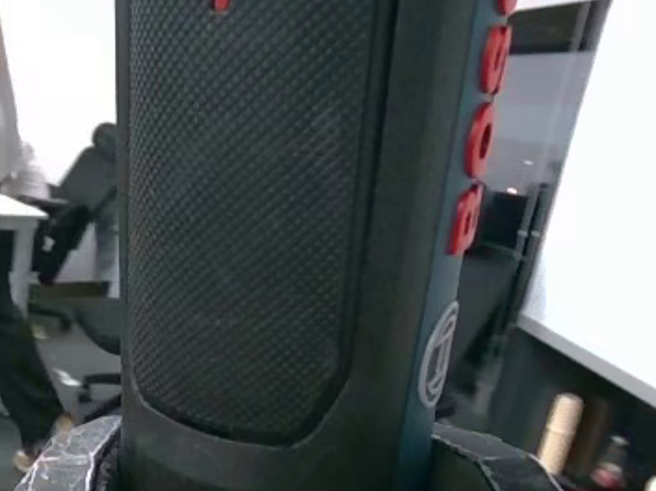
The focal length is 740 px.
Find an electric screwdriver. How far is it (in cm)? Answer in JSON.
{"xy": [313, 71], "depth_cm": 6.1}
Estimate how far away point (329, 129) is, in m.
0.062
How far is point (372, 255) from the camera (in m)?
0.066
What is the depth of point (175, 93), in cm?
6.5
